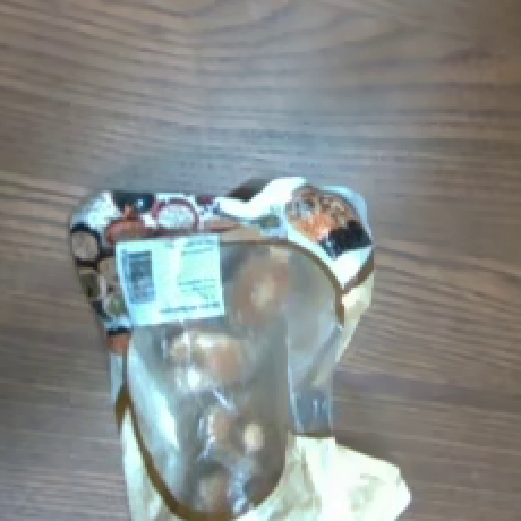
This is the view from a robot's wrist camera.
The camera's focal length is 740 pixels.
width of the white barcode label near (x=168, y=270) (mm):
46
